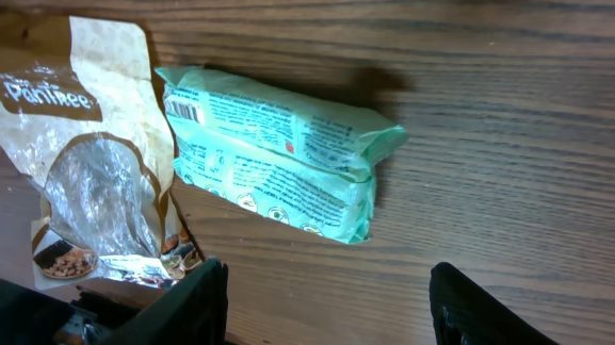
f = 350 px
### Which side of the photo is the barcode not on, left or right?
right

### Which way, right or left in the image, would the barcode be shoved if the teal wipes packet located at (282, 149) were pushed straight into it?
left

